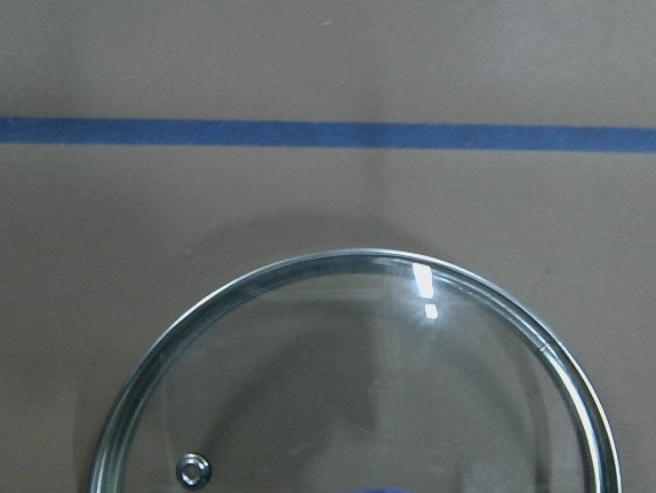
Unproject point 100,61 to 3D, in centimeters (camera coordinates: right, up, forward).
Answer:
(-8.5, 6.9, 19.9)

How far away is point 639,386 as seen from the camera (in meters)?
0.20

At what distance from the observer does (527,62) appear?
20.5cm

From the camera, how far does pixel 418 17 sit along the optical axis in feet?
0.67

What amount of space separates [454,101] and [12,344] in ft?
0.62

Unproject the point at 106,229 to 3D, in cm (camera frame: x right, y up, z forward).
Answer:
(-8.2, 0.6, 19.8)

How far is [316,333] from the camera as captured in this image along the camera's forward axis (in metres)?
0.20

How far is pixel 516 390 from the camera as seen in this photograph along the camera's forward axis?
0.647 ft

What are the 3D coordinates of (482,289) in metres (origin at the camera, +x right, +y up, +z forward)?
(0.057, -0.016, 0.195)

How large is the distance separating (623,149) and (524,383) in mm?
98

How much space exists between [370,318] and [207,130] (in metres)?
0.09

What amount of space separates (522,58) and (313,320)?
12.9 centimetres

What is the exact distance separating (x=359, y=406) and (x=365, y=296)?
41 millimetres

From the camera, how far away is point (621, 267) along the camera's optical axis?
0.668 feet

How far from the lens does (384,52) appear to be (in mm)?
203

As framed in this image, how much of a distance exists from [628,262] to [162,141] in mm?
183

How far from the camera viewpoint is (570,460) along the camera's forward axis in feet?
0.64

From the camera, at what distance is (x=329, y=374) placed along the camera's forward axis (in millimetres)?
198
